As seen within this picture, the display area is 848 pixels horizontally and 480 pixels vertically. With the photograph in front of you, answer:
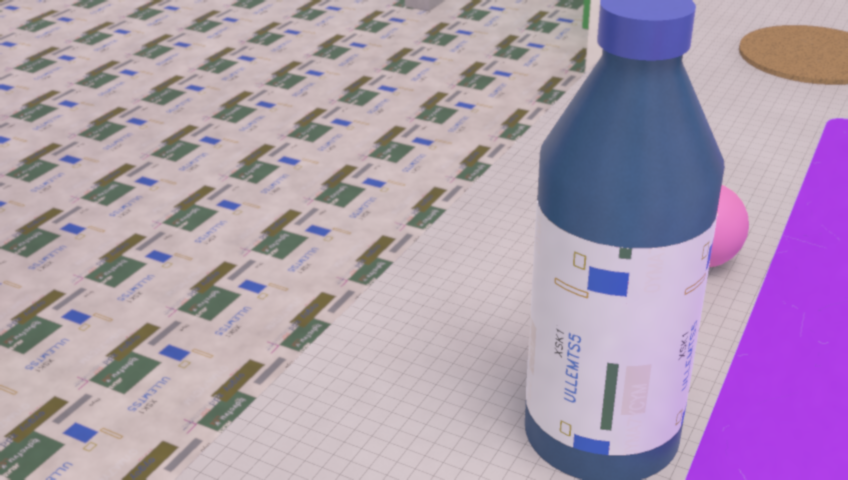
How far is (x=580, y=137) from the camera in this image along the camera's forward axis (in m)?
0.34

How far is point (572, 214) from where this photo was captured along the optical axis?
1.146ft

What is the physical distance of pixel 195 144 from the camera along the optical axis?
2655 millimetres

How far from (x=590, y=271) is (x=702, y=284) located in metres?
0.04

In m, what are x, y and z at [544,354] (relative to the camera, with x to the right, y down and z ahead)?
(0.045, 0.042, 0.390)

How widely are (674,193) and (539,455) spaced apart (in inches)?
5.19

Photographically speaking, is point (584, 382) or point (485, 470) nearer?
point (584, 382)

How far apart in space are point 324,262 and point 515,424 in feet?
5.83

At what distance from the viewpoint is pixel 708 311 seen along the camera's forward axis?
0.50 m

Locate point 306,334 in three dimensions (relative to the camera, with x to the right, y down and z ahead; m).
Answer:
(-0.221, 0.178, 1.981)

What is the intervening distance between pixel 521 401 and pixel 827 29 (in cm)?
49.3

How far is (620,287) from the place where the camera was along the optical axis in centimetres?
35.5

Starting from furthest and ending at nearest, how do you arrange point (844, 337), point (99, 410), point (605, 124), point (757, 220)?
point (99, 410), point (757, 220), point (844, 337), point (605, 124)

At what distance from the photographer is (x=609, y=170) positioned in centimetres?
33.8

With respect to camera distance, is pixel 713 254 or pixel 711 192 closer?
pixel 711 192

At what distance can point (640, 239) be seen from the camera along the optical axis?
34.4 cm

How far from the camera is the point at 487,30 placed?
3309 mm
